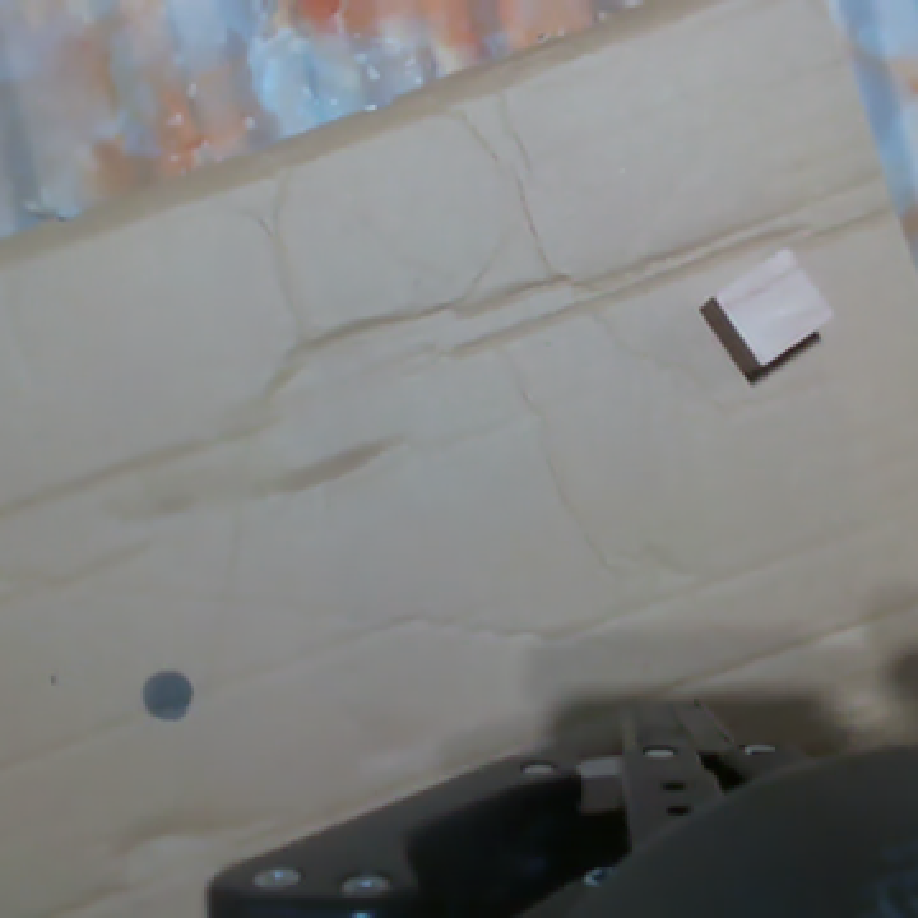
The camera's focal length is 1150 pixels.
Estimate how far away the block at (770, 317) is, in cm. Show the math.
Physical span ≈ 3.0 cm
Endpoints: (743, 277), (794, 350)
Span in the image = √((794 - 743)² + (350 - 277)²) = 89 px
Depth = focal length · physical span / span in the image = 1150 · 3.0 / 89 = 38.8 cm
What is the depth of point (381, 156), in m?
0.424
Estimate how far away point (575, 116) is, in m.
0.422
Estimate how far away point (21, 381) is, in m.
0.425
